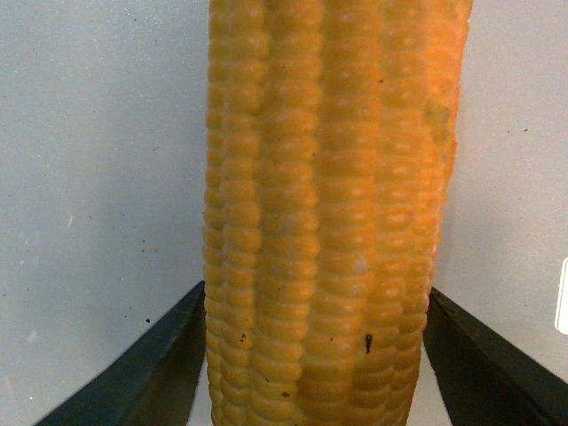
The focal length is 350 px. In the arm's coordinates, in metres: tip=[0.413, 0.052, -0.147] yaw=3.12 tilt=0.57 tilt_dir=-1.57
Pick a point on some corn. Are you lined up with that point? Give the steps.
Corn: at (329, 214)
Spot straight below the gripper: (311, 296)
Offset right in the image ≈ 0.000 m
Offset up in the image ≈ 0.021 m
Image right, in the arm's axes = (cos(yaw), sin(yaw)) = (cos(3.12), sin(3.12)) = (-1.000, 0.022)
Image up, in the arm's axes = (-sin(yaw), cos(yaw)) = (-0.022, -1.000)
Move = offset right · image right + offset up · image up = 0.000 · (-1.000, 0.022) + 0.021 · (-0.022, -1.000) = (0.000, -0.021) m
Target = tip + move = (0.413, 0.052) + (0.000, -0.021) = (0.413, 0.031) m
Length of the move = √(0.000² + (-0.021)²) = 0.021 m
Lined up (within 0.02 m)? 0.021 ≥ 0.02, so no
